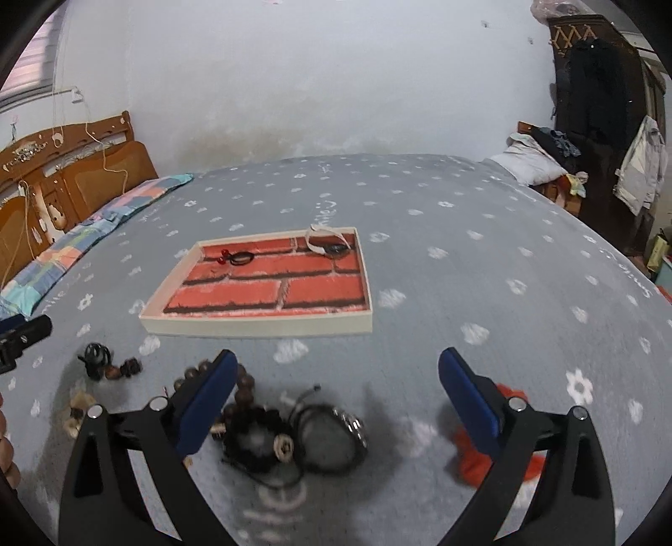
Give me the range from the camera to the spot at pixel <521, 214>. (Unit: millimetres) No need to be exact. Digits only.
607

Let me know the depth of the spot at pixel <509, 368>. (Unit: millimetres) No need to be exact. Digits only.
227

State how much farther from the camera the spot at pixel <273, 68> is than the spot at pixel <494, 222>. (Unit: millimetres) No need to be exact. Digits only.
543

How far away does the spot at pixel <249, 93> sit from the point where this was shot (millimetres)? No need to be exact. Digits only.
1184

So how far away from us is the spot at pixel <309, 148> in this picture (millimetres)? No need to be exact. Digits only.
1412

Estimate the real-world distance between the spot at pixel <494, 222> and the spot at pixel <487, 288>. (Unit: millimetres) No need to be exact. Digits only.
311

